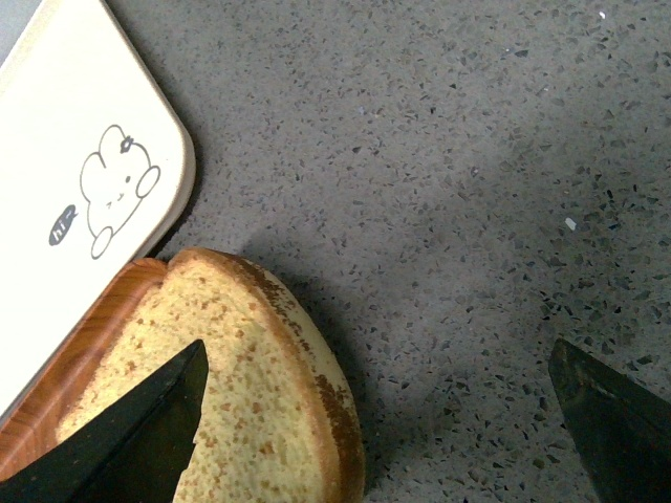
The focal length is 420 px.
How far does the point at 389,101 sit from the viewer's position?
15.6 centimetres

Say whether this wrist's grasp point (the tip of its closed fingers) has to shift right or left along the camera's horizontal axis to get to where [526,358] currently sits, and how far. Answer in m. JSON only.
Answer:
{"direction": "right", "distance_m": 0.046}

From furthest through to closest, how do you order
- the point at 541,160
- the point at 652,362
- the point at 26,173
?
the point at 26,173 → the point at 541,160 → the point at 652,362

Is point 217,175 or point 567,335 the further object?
point 217,175

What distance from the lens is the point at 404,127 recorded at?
0.150m

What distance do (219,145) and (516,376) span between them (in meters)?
0.162

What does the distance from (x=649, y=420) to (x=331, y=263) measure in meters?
0.103

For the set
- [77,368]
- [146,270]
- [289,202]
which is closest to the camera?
[289,202]

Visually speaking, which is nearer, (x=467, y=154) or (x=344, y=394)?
(x=344, y=394)

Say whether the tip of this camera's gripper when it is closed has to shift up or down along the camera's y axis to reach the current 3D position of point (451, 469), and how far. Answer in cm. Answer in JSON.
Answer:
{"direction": "down", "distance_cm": 4.0}

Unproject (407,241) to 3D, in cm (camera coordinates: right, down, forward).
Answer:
(2.4, -0.5, 14.2)

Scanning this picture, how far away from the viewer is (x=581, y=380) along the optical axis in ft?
0.295

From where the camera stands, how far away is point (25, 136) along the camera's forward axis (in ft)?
1.033

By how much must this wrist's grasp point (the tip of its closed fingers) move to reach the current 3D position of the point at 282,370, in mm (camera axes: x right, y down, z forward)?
(-22, 8, 12)

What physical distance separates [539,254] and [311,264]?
79 millimetres

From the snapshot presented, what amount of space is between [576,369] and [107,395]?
16.3cm

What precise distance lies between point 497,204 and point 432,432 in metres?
0.072

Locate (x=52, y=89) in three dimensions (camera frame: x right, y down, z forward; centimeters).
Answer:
(-20.9, -12.3, 30.5)

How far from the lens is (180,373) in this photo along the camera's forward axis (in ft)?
0.278

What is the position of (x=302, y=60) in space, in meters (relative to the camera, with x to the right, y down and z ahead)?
(-0.015, -0.086, 0.183)

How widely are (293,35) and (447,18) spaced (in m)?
0.073

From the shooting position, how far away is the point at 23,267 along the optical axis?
10.91 inches

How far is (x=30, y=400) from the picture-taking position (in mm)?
220

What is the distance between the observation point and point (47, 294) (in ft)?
0.833

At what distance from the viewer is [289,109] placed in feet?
0.595

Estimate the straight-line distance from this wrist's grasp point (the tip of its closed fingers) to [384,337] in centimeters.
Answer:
4.0

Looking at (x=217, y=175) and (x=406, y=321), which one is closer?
(x=406, y=321)
